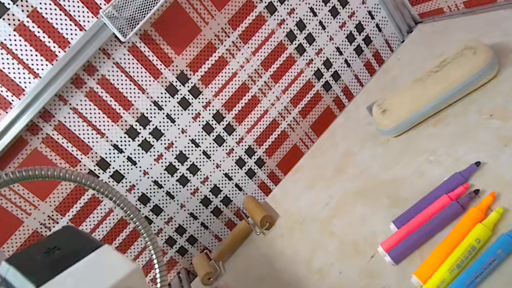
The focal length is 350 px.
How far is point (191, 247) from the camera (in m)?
0.77
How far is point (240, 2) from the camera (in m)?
0.69
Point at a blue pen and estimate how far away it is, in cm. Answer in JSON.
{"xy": [478, 271], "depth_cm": 32.4}
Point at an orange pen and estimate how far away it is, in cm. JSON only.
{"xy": [475, 215], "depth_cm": 36.1}
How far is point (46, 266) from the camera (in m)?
0.13
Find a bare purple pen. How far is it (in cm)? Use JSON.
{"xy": [419, 237], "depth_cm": 39.4}
